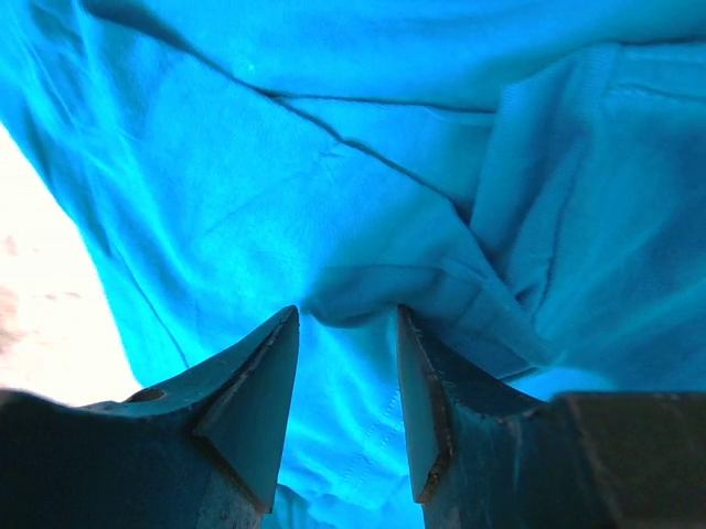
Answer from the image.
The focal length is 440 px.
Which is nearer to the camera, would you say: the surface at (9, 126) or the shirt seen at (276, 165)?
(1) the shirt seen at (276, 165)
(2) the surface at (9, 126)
(1) the shirt seen at (276, 165)
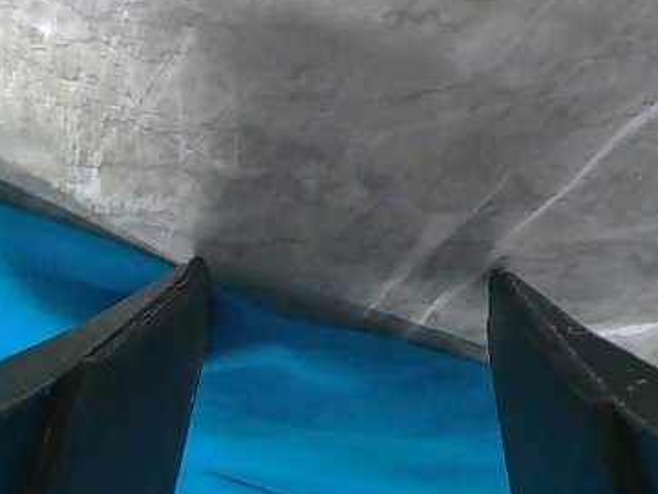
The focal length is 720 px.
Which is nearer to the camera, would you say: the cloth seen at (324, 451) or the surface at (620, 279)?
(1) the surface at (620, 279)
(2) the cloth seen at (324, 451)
(1) the surface at (620, 279)
